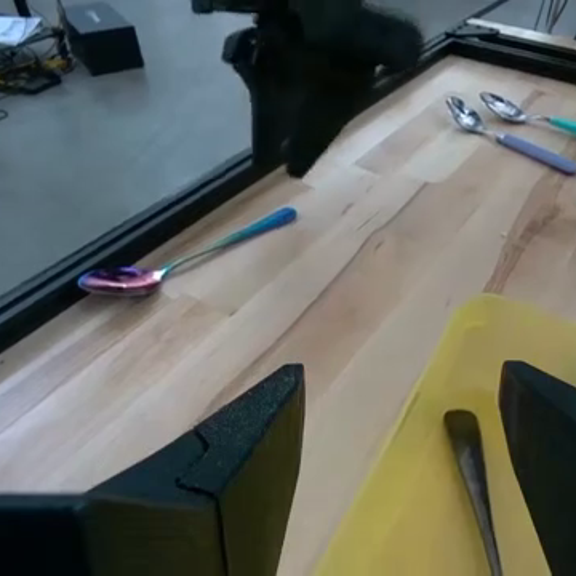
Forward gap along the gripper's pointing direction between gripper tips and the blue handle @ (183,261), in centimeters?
28 centimeters ahead.
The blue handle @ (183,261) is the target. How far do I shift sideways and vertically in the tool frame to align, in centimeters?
Shift 14 centimeters to the left and 5 centimeters down.
